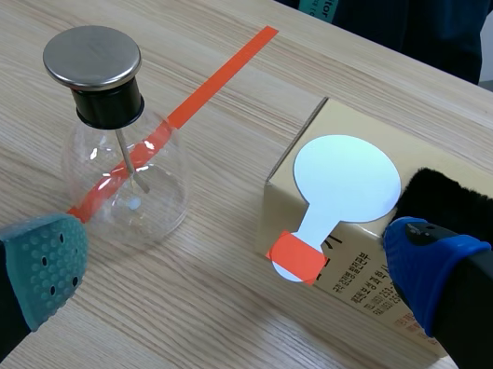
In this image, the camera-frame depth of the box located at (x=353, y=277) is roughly 26 cm.
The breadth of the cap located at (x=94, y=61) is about 4 cm.
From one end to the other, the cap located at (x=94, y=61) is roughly 6 cm.
